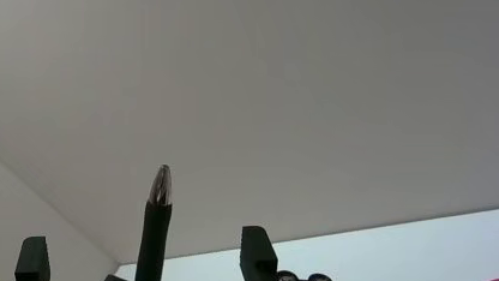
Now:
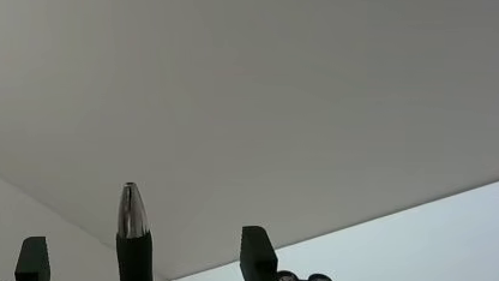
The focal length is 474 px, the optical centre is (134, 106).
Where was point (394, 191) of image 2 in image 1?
[340, 214]
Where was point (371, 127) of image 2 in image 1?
[333, 157]
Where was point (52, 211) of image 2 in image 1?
[25, 180]
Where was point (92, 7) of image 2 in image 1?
[118, 8]
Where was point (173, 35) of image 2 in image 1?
[184, 46]
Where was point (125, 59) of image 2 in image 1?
[135, 57]
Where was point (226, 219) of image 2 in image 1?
[189, 214]
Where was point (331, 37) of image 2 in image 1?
[317, 77]
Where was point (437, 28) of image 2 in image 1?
[402, 87]
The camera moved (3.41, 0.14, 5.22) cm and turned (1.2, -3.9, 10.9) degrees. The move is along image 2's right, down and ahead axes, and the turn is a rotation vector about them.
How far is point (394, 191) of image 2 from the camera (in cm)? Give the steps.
Same point in image 1: (340, 214)
Lens distortion: small
Corrected for the turn = (340, 214) rotated by (-1.2, 3.9, -10.9) degrees = (399, 183)
Shift in y = 183 - 191 = -8 px, too small to triangulate
Estimated depth ≈ 41.6 cm
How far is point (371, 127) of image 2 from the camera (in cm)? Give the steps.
Same point in image 1: (333, 157)
Lens distortion: small
Corrected for the turn = (333, 157) rotated by (-1.2, 3.9, -10.9) degrees = (380, 126)
Shift in x = 380 - 371 = 9 px, too small to triangulate
Estimated depth ≈ 37.1 cm
